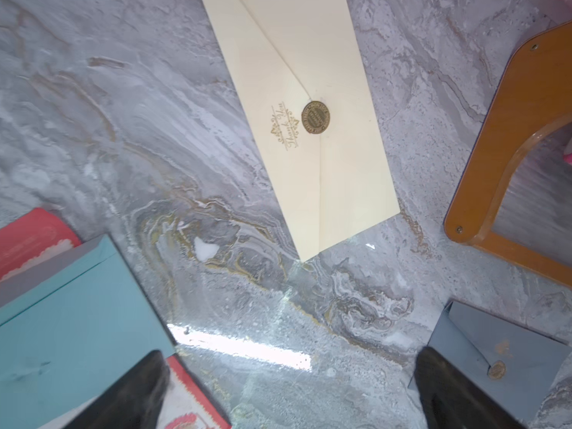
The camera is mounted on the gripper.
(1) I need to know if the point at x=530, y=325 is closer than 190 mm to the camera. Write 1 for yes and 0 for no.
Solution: 0
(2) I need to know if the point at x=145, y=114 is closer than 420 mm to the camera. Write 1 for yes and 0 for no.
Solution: 1
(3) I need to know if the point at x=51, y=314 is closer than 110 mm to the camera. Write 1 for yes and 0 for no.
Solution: 0
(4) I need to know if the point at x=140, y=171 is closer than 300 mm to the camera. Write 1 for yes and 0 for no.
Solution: 1
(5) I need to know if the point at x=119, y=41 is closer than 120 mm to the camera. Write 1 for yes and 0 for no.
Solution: 0
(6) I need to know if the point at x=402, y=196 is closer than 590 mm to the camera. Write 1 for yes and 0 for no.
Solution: 1
